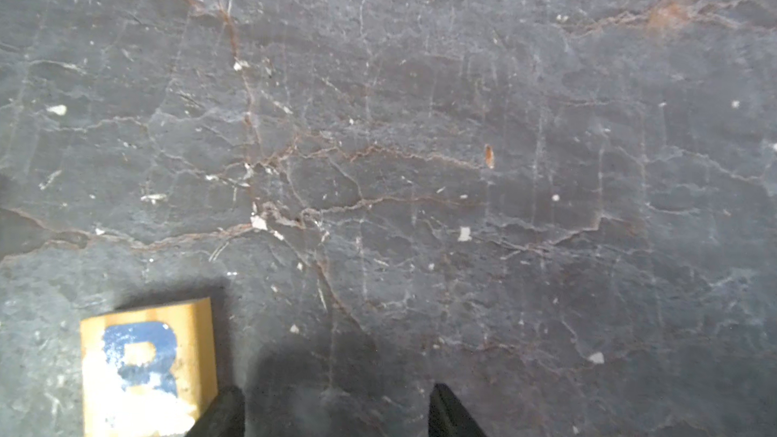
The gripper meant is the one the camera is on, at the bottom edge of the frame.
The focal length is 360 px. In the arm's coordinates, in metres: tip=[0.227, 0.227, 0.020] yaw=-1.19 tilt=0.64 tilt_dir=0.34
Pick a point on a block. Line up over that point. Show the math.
Block: at (147, 350)
Spot straight below the gripper: (338, 400)
Offset right in the picture ~ -0.050 m
Offset up in the picture ~ 0.016 m
Picture right, in the arm's axes = (cos(yaw), sin(yaw)) = (cos(-1.19), sin(-1.19)) = (0.372, -0.928)
Picture up, in the arm's axes = (-sin(yaw), cos(yaw)) = (0.928, 0.372)
Move = offset right * picture right + offset up * picture up = -0.050 * (0.372, -0.928) + 0.016 * (0.928, 0.372) = (-0.004, 0.052) m
New position = tip + move = (0.227, 0.227) + (-0.004, 0.052) = (0.223, 0.279) m
Length of the move = sqrt((-0.004)**2 + 0.052**2) = 0.052 m
Already lined up (within 0.02 m)? 0.052 >= 0.02, so no
